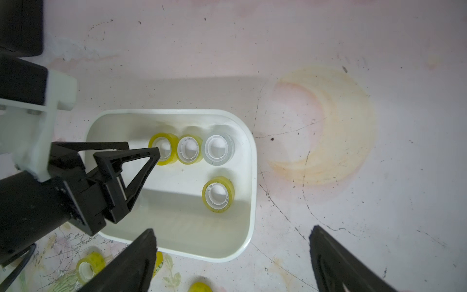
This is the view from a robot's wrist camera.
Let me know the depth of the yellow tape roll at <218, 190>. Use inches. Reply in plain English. Relative to the camera, the yellow tape roll at <218, 190> sits at a depth of 9.9 in.
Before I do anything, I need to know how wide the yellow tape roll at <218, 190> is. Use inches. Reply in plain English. The true width of the yellow tape roll at <218, 190> is 1.9 in.
